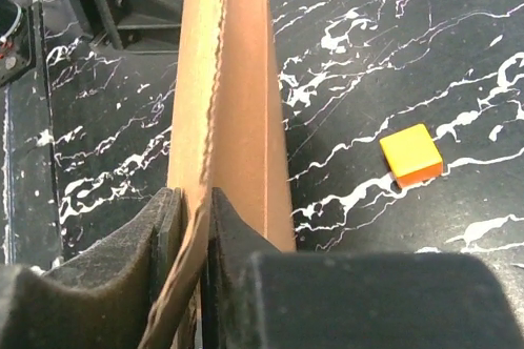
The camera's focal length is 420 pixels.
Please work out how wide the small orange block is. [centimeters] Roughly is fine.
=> 3 centimeters.
